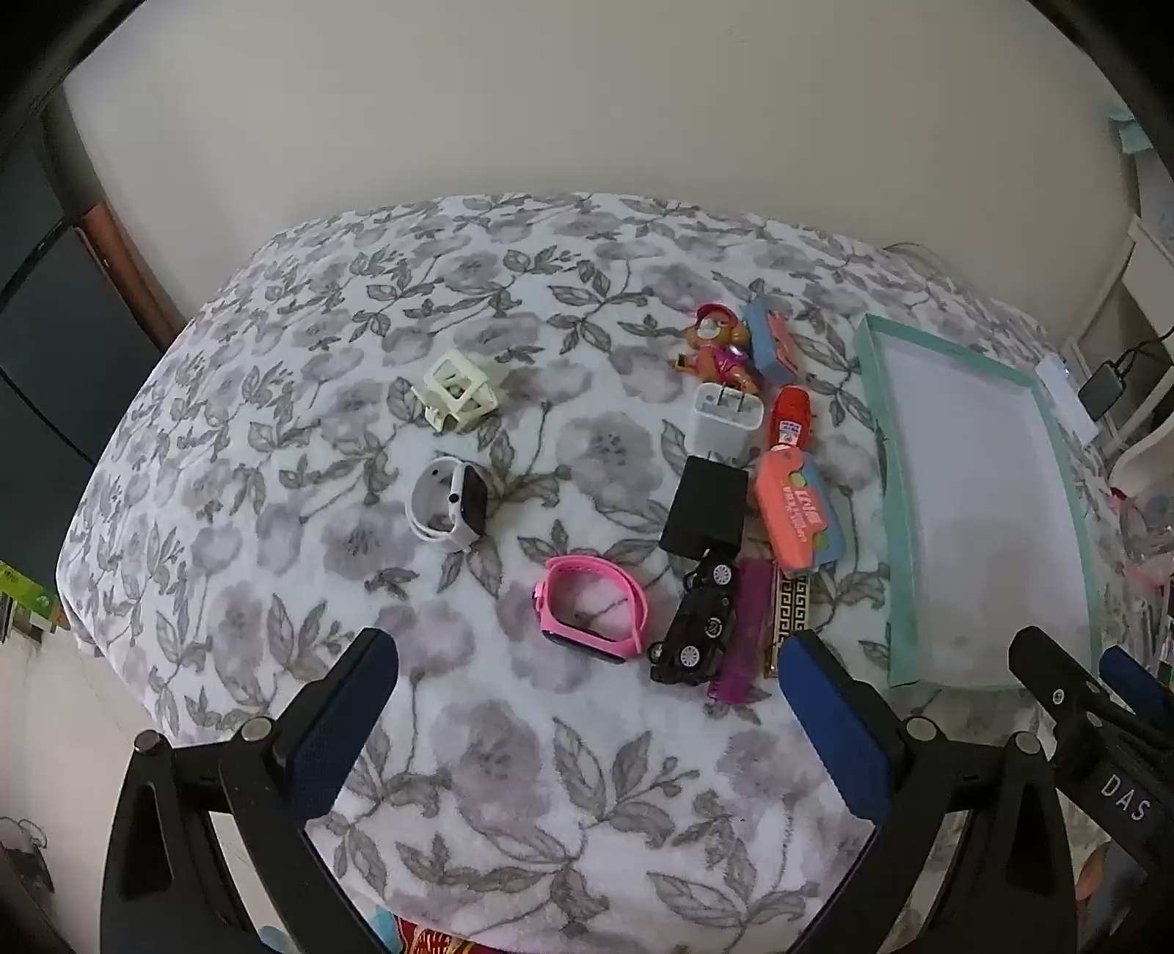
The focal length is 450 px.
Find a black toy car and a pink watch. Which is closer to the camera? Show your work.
Black toy car: pixel (690, 650), depth ≈ 19.7 cm
Pink watch: pixel (556, 630), depth ≈ 21.9 cm
Depths: 19.7 < 21.9
Closer: black toy car
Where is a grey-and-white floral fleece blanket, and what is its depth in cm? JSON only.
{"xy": [532, 796], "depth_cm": 19.4}
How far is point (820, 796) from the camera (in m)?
0.180
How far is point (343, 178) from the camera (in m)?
0.508
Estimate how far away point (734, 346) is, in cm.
29.2
